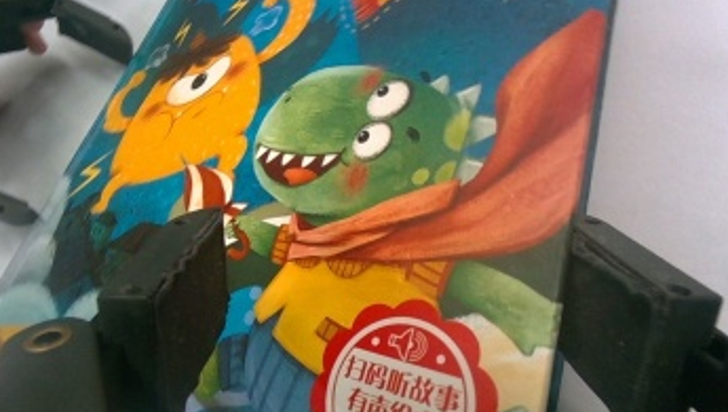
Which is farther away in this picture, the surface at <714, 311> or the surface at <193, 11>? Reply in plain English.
It would be the surface at <193, 11>.
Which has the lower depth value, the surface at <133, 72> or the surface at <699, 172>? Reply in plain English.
the surface at <699, 172>
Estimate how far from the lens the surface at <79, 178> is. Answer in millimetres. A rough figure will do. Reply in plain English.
196 mm, roughly.
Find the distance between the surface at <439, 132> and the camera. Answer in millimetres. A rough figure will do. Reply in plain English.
Its depth is about 117 mm.
